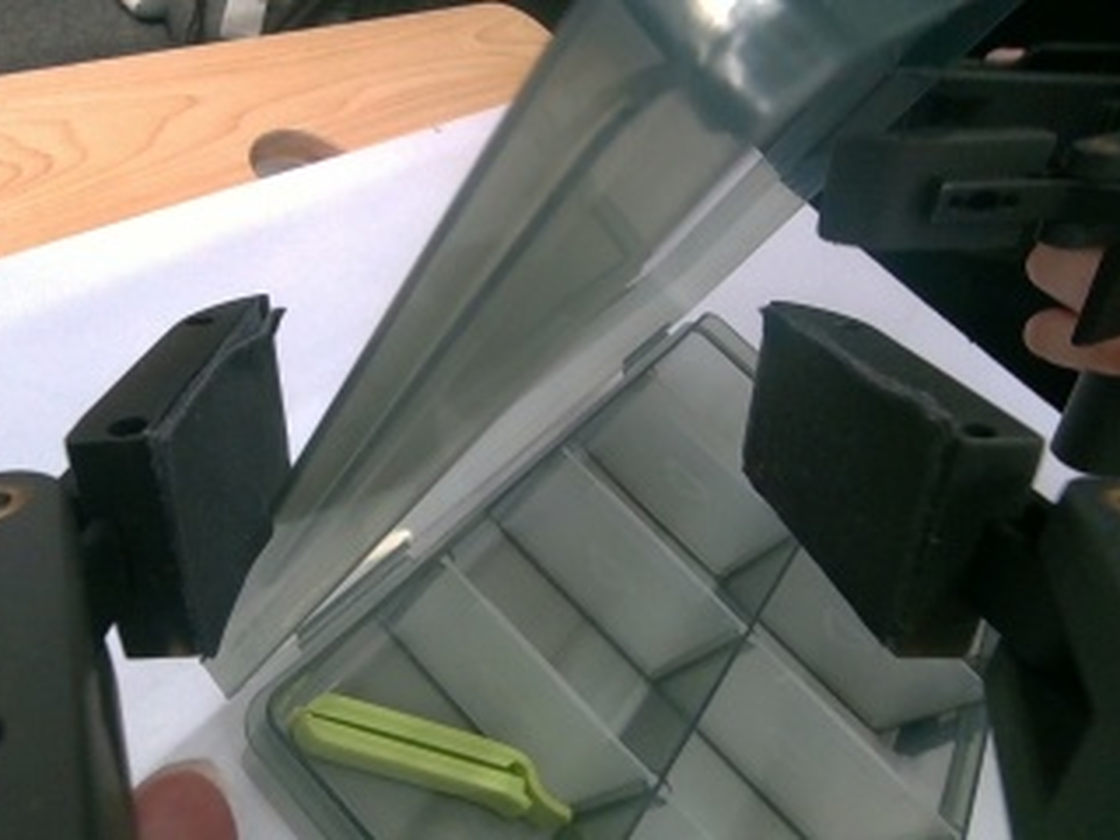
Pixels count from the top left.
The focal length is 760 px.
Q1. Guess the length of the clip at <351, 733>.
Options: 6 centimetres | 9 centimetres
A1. 6 centimetres

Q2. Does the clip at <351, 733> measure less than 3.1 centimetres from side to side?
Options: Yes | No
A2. Yes

